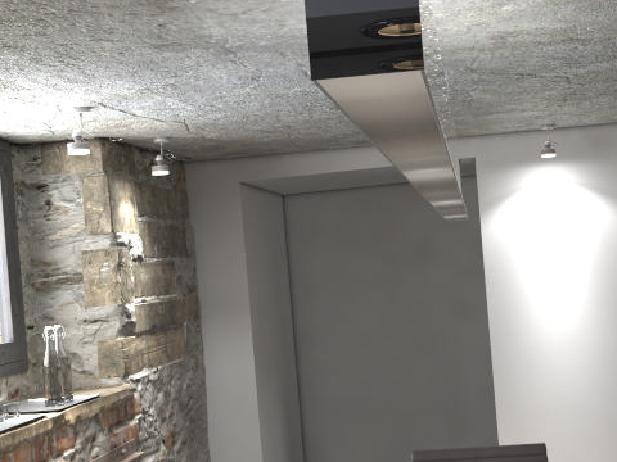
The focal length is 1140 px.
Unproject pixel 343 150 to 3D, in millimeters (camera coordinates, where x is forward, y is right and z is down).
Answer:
(6205, 194, -435)

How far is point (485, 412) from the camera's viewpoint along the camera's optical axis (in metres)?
7.40

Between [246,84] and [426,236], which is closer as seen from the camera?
[246,84]

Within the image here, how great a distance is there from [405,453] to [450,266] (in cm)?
128

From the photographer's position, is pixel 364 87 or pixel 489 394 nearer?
pixel 364 87

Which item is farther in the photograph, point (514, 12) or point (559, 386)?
point (559, 386)

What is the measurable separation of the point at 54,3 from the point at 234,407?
12.9 ft

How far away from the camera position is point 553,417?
6.00 m

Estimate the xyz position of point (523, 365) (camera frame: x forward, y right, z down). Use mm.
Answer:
(6033, 1154, 720)

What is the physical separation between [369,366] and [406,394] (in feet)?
1.01

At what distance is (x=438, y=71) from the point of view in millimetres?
1122

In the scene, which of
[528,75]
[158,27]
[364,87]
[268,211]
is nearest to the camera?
[364,87]

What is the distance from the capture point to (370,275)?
7534 mm

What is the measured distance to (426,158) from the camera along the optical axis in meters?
1.35

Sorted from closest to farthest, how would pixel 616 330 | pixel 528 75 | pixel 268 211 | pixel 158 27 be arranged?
pixel 158 27 < pixel 528 75 < pixel 616 330 < pixel 268 211

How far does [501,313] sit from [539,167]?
810 mm

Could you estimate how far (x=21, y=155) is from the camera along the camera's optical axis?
500cm

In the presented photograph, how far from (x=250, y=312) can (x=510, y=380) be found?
1.46 meters

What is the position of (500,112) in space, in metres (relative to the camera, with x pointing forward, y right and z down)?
(5.18, 0.88, -0.54)

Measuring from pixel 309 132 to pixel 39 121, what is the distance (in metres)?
1.43

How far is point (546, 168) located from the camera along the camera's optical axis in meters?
6.04

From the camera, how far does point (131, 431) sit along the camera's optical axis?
16.1 ft

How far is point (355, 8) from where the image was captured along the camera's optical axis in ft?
2.37
